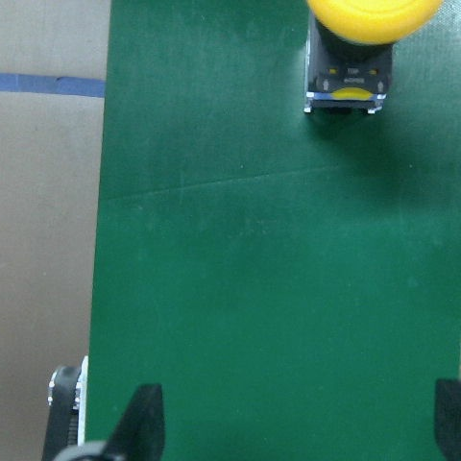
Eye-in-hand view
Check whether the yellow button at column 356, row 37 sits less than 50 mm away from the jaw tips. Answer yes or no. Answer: no
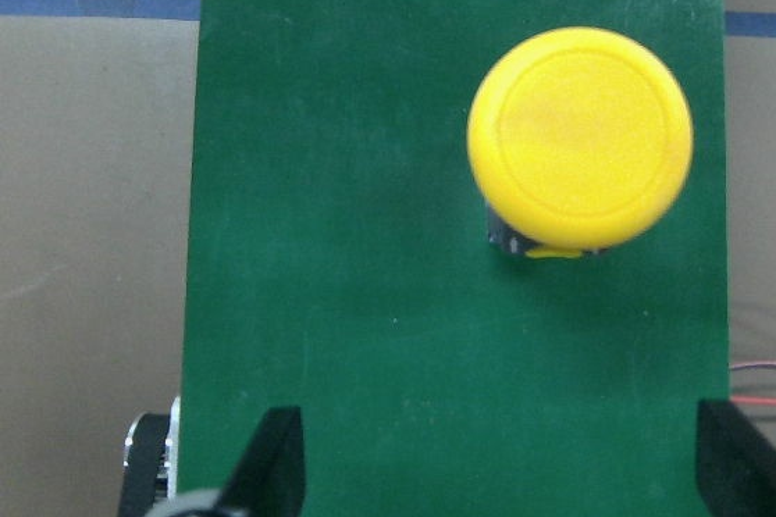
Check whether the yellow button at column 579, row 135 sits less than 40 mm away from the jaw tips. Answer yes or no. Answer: no
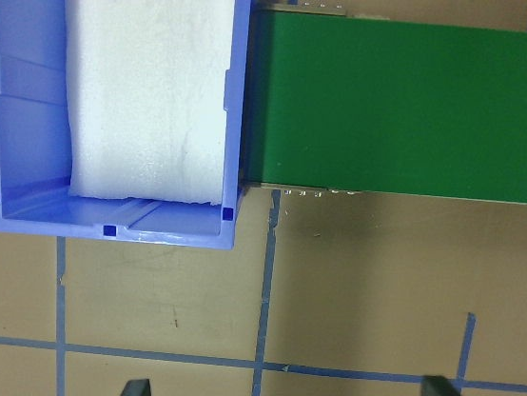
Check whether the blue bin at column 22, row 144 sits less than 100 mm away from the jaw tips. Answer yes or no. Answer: no
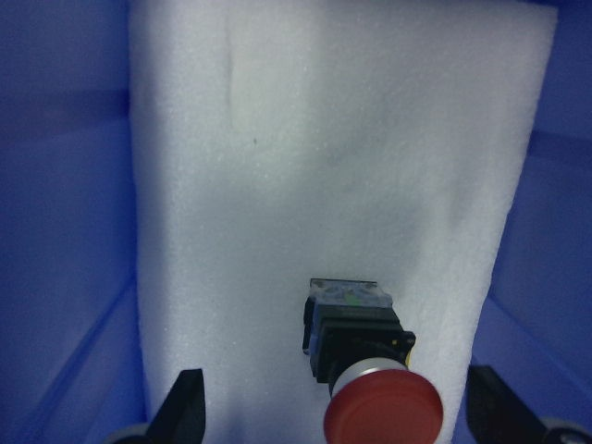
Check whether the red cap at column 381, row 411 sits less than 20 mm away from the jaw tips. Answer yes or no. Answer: no
